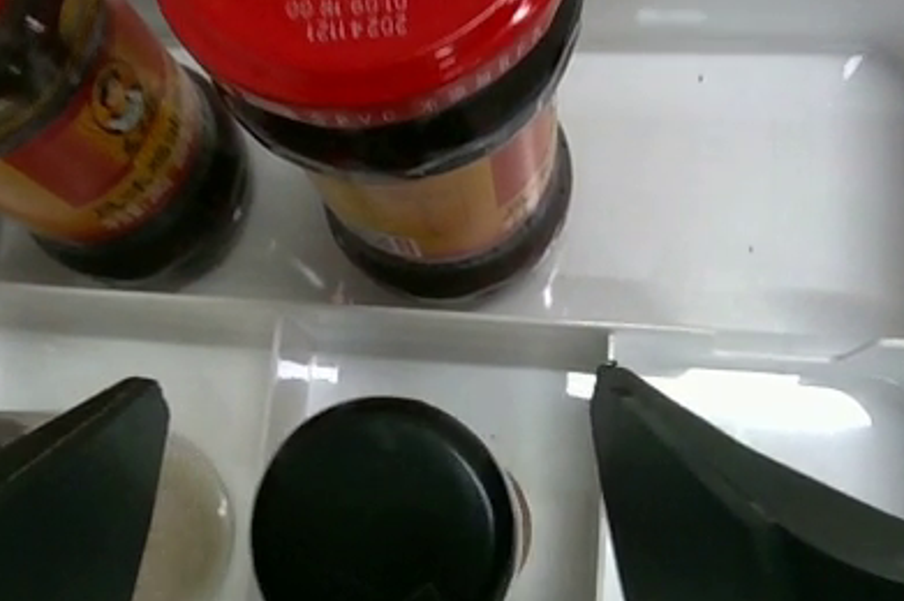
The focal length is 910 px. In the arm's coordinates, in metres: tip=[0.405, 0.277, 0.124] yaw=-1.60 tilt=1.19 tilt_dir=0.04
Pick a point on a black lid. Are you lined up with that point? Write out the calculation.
Black lid: at (384, 521)
Spot straight below the gripper: (376, 393)
Gap right in the picture ≈ 0.003 m
Gap up in the picture ≈ -0.021 m
Picture right, in the arm's axes = (cos(yaw), sin(yaw)) = (cos(-1.60), sin(-1.60)) = (-0.029, -1.000)
Picture up, in the arm's axes = (-sin(yaw), cos(yaw)) = (1.000, -0.029)
Move = gap right × picture right + gap up × picture up = 0.003 × (-0.029, -1.000) + (-0.021) × (1.000, -0.029) = (-0.021, -0.002) m
Goal = tip + move = (0.405, 0.277) + (-0.021, -0.002) = (0.384, 0.275) m
Distance to move = √((-0.021)² + (-0.002)²) = 0.021 m
Lined up (within 0.02 m)? 0.021 ≥ 0.02, so no
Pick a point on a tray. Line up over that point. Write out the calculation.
Tray: at (780, 250)
Spot straight below the gripper: (376, 393)
Gap right in the picture ≈ 0.091 m
Gap up in the picture ≈ 0.053 m
Picture right, in the arm's axes = (cos(yaw), sin(yaw)) = (cos(-1.60), sin(-1.60)) = (-0.029, -1.000)
Picture up, in the arm's axes = (-sin(yaw), cos(yaw)) = (1.000, -0.029)
Move = gap right × picture right + gap up × picture up = 0.091 × (-0.029, -1.000) + 0.053 × (1.000, -0.029) = (0.050, -0.093) m
Goal = tip + move = (0.405, 0.277) + (0.050, -0.093) = (0.455, 0.184) m
Distance to move = √(0.050² + (-0.093)²) = 0.106 m
Lined up to begin with (within 0.02 m)? 0.106 ≥ 0.02, so no
